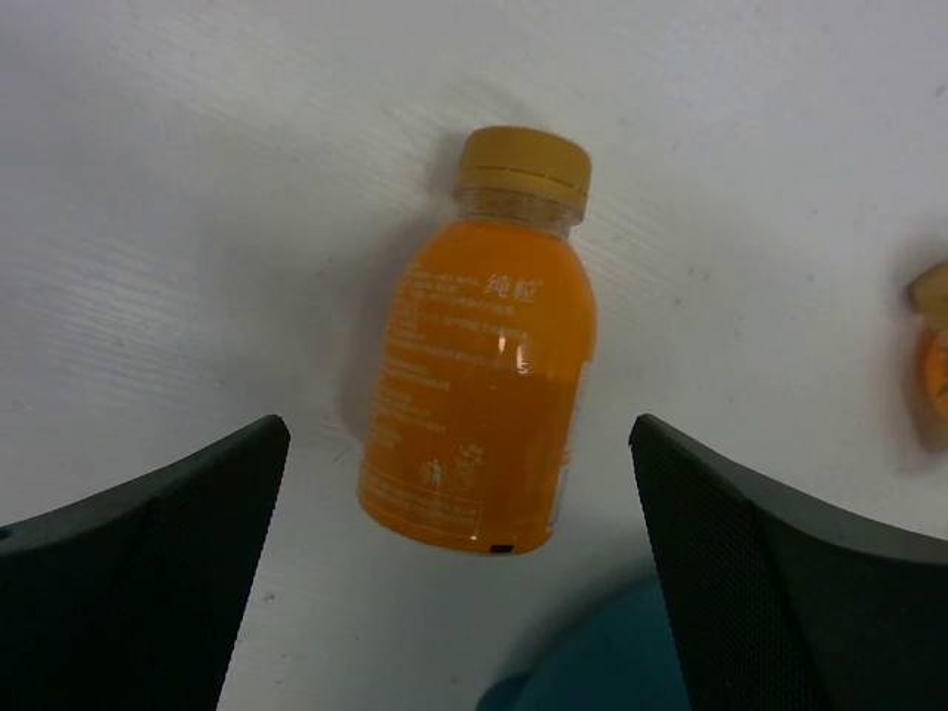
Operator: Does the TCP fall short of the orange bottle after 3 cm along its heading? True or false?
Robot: false
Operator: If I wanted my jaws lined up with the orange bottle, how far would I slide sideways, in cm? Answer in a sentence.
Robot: Relative to the jaws, the side-to-side position of the orange bottle is 0.8 cm to the right.
